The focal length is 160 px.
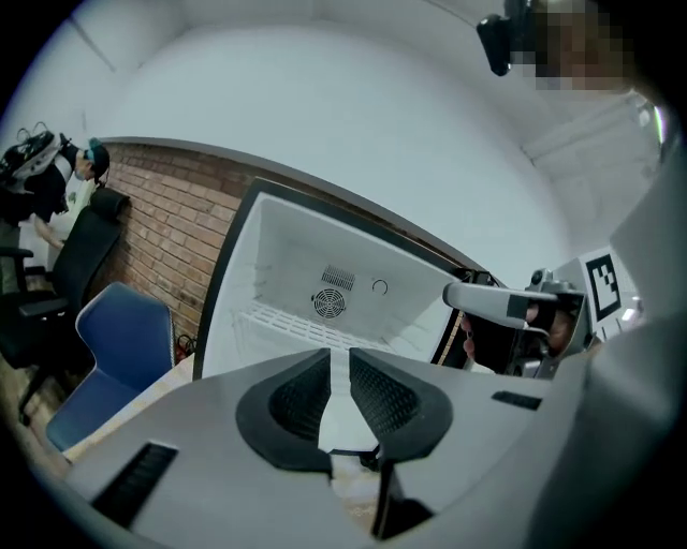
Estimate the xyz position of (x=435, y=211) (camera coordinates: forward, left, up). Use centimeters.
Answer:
(57.0, -36.1, 24.5)

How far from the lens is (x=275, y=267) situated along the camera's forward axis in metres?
0.397

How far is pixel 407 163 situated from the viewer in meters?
0.542

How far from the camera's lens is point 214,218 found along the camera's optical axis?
1.856 ft

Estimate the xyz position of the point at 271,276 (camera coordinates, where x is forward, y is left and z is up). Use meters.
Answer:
(0.394, 0.186, -0.007)

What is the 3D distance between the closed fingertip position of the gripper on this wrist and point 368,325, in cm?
35.8

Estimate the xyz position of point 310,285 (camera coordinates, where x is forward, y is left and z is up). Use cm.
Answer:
(42.2, 8.8, -3.3)

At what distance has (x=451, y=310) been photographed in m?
0.255

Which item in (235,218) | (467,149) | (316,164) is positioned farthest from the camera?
(467,149)

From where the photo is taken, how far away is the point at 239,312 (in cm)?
27.2

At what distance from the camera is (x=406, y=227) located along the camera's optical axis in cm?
62.0

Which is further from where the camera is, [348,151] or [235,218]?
[348,151]

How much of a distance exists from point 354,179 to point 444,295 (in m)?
0.507

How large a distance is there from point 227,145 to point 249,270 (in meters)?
0.566

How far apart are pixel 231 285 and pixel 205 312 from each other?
6.3 centimetres

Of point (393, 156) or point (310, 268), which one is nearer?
point (310, 268)

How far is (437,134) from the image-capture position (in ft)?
1.838

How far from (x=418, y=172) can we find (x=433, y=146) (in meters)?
0.193

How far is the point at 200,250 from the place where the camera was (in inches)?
22.09

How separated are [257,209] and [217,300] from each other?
0.495 ft

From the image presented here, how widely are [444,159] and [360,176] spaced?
43.8cm

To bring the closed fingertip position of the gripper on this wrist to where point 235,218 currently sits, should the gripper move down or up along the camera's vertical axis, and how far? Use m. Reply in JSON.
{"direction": "up", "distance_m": 0.135}

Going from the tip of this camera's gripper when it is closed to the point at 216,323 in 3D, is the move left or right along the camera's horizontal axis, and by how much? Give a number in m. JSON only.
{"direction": "left", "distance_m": 0.210}

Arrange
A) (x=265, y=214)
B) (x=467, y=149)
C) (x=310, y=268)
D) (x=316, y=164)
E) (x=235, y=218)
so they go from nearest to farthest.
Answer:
(x=235, y=218), (x=265, y=214), (x=310, y=268), (x=316, y=164), (x=467, y=149)

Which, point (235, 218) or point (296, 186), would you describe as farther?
point (296, 186)

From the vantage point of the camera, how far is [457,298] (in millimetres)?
137

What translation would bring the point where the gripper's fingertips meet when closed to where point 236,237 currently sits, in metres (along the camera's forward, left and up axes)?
(0.098, 0.164, 0.106)
